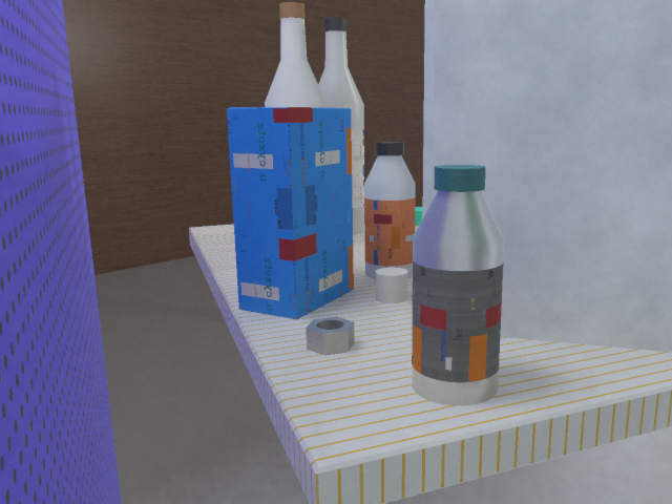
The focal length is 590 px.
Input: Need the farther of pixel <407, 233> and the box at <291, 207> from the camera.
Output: pixel <407, 233>
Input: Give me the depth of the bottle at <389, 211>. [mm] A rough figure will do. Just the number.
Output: 603
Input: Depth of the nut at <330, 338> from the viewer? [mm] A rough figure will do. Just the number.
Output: 425
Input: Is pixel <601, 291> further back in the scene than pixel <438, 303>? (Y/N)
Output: Y
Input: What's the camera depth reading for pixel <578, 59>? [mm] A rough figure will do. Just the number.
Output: 391
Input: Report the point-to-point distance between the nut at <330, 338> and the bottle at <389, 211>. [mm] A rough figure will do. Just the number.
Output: 214
